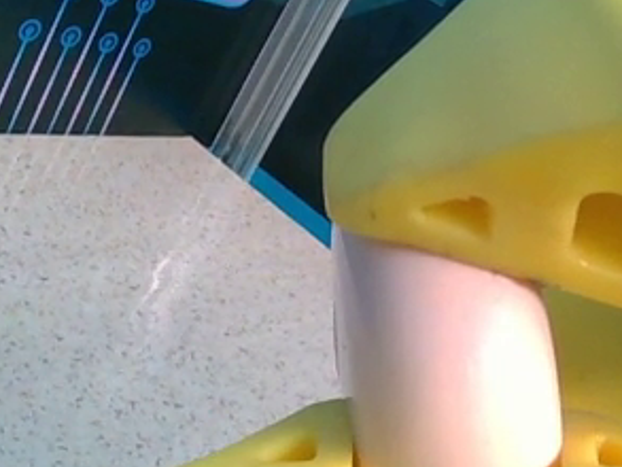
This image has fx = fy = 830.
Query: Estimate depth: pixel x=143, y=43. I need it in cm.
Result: 70.5 cm.
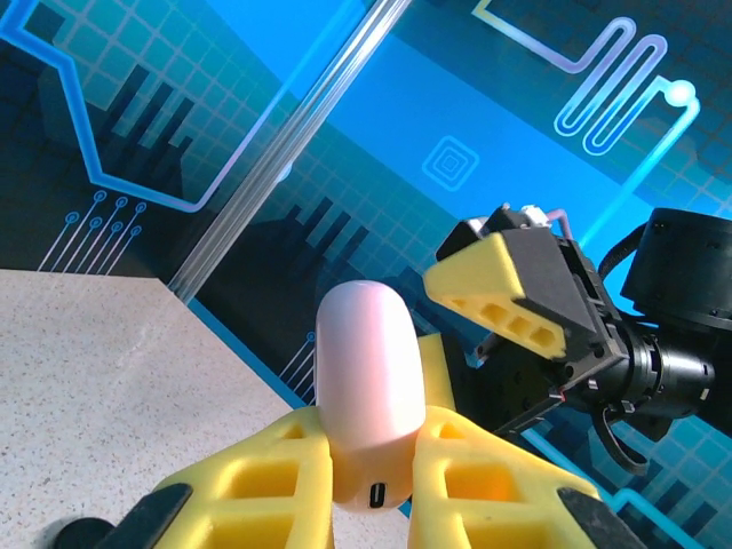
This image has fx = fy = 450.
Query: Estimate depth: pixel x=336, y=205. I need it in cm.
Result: 79.3 cm.
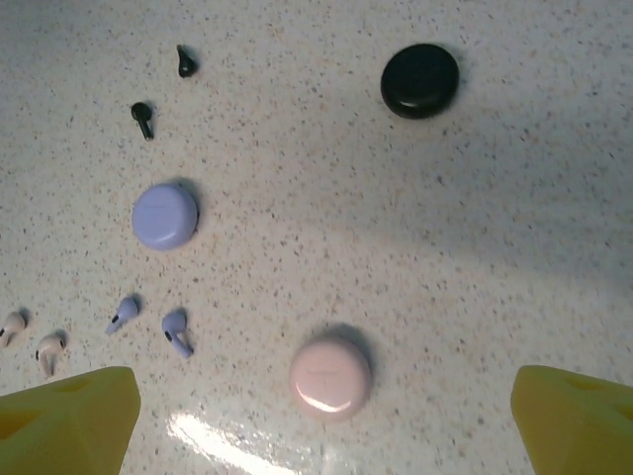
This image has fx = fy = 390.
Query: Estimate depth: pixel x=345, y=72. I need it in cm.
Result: 27.5 cm.
